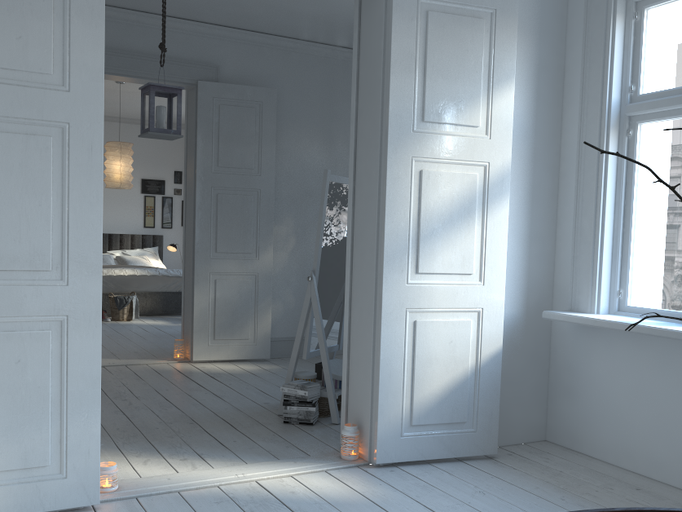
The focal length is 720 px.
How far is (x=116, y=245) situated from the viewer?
11.1 m

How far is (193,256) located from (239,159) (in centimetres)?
91

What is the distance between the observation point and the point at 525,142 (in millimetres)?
3854

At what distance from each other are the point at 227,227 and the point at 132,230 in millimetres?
5722

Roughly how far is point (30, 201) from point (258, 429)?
1.94 metres

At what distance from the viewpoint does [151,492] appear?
2992 mm

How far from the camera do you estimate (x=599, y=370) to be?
3.69m

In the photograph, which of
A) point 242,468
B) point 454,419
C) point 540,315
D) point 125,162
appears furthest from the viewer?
point 125,162

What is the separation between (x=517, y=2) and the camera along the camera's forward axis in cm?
358

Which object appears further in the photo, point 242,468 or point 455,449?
point 455,449

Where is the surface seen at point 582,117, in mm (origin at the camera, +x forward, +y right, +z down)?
(3754, 1248, -713)

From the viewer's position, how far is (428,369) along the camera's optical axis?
137 inches

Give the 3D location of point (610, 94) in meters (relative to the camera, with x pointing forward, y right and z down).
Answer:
(3.62, 1.35, -0.80)

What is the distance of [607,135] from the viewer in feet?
11.9

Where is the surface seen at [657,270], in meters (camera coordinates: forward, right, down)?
(3.49, 1.54, 0.07)

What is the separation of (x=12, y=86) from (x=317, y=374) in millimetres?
2642

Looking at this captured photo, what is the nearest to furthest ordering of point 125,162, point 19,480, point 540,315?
1. point 19,480
2. point 540,315
3. point 125,162

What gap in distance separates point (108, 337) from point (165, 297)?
2025 millimetres

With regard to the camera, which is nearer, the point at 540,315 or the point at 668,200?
the point at 668,200

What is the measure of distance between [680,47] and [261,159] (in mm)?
3605

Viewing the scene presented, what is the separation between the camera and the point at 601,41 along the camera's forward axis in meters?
3.66

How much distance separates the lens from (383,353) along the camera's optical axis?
3408mm

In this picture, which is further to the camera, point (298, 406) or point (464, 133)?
point (298, 406)
